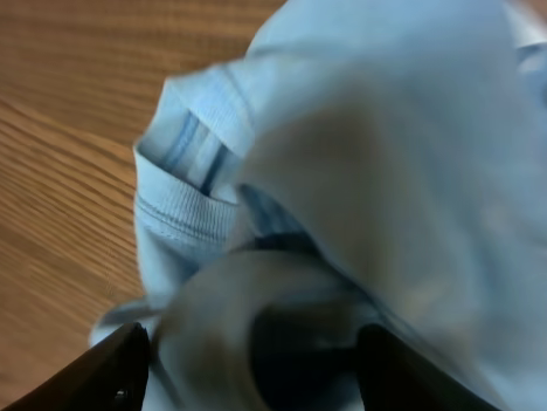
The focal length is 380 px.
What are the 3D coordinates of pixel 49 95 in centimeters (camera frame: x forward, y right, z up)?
(20.2, -12.5, 6.1)

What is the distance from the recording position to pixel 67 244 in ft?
0.687

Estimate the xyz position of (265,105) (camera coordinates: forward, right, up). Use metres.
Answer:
(0.172, -0.004, 0.045)

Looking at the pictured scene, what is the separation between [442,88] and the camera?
0.162m

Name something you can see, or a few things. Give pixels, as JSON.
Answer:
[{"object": "blue fabric", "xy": [348, 171]}]

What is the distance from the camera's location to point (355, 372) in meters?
0.101

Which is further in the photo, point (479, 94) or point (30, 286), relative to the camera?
point (30, 286)

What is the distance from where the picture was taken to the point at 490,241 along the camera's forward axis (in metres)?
0.164

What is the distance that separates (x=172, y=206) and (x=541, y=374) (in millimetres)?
177

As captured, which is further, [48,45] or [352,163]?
[48,45]

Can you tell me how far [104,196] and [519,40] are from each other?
203mm

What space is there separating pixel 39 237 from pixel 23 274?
2.7 centimetres

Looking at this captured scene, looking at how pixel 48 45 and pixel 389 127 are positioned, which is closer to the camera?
pixel 389 127

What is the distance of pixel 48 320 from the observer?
21.8 cm

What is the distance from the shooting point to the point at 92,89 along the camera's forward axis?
19.6 centimetres

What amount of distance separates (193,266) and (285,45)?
0.114 m

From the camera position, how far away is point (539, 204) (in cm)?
16.0

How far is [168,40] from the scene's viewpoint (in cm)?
18.3
